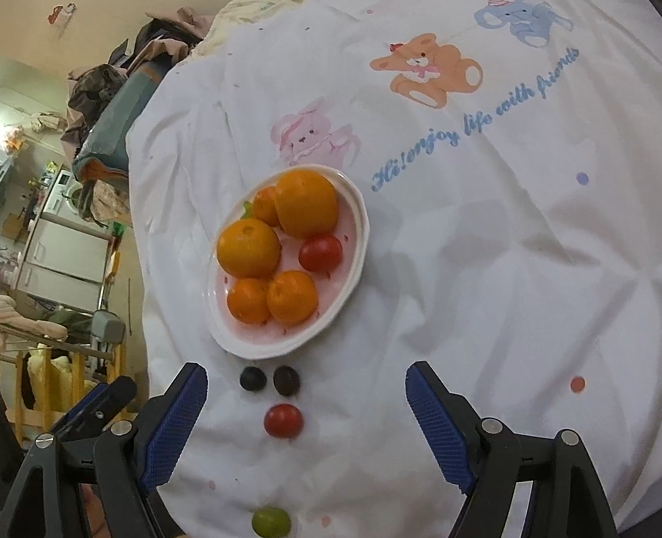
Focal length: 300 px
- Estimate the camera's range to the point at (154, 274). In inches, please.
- The depth is 14 inches.
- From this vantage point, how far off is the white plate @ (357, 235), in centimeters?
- I'd estimate 24 centimeters.
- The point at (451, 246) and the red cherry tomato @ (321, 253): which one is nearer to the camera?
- That would be the point at (451, 246).
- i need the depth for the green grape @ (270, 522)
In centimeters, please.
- It's roughly 17 centimeters from the lens.
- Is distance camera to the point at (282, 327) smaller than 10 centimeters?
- No.
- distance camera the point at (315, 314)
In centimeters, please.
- 25 centimeters.
